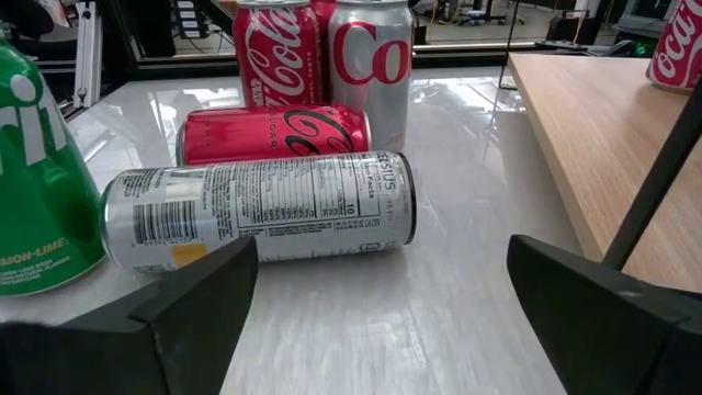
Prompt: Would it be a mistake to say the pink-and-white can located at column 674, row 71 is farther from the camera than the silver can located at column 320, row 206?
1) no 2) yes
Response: 1

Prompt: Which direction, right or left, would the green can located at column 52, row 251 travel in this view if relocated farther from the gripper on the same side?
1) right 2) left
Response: 2

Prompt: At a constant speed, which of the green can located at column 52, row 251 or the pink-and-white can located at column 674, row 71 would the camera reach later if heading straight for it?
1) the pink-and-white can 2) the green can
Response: 1

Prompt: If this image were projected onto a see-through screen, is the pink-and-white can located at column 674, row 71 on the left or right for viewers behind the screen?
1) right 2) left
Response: 2

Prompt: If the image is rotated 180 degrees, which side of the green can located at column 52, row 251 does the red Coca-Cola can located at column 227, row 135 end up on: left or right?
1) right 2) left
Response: 2

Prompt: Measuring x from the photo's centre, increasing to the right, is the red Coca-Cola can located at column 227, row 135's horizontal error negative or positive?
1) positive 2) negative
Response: 2

